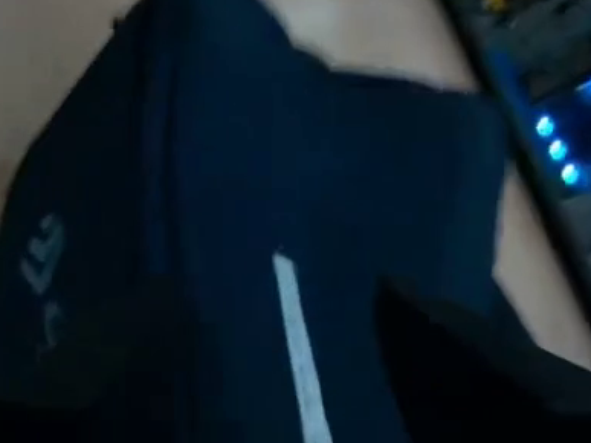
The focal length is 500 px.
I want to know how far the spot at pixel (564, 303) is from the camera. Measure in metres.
About 0.501 m

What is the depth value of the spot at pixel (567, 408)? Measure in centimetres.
About 5.9 cm

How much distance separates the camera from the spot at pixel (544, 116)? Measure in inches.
About 97.3 in

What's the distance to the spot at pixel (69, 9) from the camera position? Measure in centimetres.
About 27.8 cm

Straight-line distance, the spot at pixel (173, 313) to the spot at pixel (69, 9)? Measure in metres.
About 0.262 m

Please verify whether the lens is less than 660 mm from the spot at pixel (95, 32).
Yes

